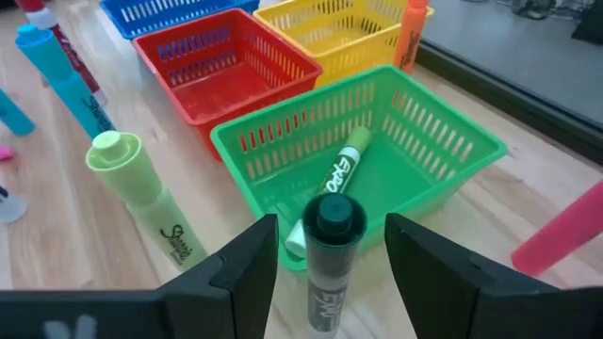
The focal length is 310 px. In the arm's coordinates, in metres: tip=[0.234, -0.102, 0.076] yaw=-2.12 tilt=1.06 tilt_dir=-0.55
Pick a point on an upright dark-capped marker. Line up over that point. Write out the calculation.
Upright dark-capped marker: pixel (332, 259)
Spot straight below the gripper: (319, 304)
Gap right in the picture ≈ -0.002 m
Gap up in the picture ≈ -0.019 m (measured parallel to the ground, though from here the point appears above the landing spot)
Picture right, in the arm's axes = (cos(yaw), sin(yaw)) = (cos(-2.12), sin(-2.12)) = (-0.522, -0.853)
Picture up, in the arm's axes = (-sin(yaw), cos(yaw)) = (0.853, -0.522)
Move = gap right * picture right + gap up * picture up = -0.002 * (-0.522, -0.853) + (-0.019) * (0.853, -0.522) = (-0.015, 0.012) m
Target = tip + move = (0.234, -0.102) + (-0.015, 0.012) = (0.219, -0.090) m
Length of the move = sqrt((-0.015)^2 + 0.012^2) = 0.019 m
Lined up already (within 0.02 m)? 0.019 < 0.02, so yes
